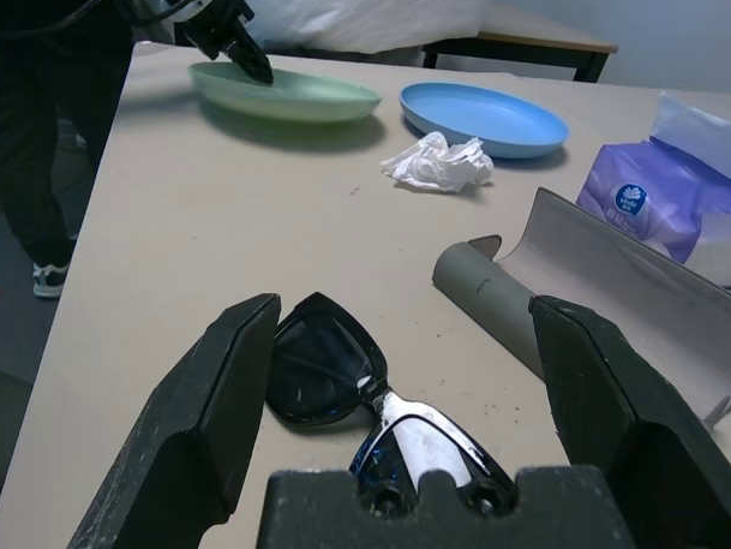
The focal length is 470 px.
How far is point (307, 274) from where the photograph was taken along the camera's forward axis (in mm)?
275

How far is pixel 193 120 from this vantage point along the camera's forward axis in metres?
0.417

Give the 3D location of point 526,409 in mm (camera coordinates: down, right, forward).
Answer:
(64, 76, 225)

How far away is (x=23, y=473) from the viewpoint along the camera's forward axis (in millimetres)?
157

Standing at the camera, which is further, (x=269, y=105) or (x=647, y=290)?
(x=269, y=105)

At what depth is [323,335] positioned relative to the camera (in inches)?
8.29

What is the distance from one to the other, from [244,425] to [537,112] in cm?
56.7

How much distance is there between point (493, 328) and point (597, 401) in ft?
0.557

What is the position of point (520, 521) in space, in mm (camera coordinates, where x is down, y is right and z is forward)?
(30, 19, 57)

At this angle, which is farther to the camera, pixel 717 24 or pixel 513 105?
pixel 717 24

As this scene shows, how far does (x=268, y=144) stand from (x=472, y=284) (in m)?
0.232

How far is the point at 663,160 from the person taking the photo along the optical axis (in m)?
0.360

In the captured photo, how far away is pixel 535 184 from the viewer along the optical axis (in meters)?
0.442

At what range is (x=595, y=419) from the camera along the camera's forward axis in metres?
0.091

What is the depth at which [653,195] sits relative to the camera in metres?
0.336

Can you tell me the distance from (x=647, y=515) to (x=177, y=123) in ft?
1.405

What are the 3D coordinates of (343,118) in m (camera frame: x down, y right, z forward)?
(-0.147, -0.020, 0.443)

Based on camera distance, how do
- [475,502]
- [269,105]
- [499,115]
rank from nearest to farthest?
1. [475,502]
2. [269,105]
3. [499,115]

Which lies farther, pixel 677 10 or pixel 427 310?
pixel 677 10

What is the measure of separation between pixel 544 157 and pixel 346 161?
23.0 cm

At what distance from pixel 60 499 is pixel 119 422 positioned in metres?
0.032

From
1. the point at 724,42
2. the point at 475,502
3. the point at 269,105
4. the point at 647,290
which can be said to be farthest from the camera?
the point at 724,42

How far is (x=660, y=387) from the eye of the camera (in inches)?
3.32
